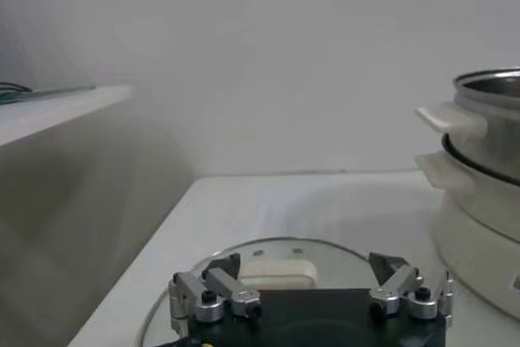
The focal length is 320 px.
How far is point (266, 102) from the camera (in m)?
0.637
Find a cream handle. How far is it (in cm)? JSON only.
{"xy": [449, 120], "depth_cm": 31.4}
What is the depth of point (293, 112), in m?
0.642
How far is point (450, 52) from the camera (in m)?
0.583
